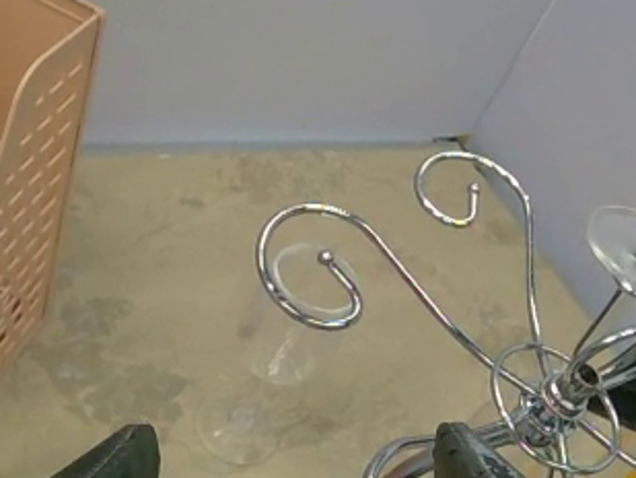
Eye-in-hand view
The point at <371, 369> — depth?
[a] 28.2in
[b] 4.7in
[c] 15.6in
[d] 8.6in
a
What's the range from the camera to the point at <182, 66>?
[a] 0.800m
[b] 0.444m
a
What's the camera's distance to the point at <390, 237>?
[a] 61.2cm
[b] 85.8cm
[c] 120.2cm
b
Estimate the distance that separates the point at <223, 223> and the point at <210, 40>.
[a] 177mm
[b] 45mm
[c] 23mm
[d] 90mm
a
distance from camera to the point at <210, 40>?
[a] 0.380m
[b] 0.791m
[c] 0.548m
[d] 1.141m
b
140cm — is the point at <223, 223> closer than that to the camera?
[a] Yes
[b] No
a
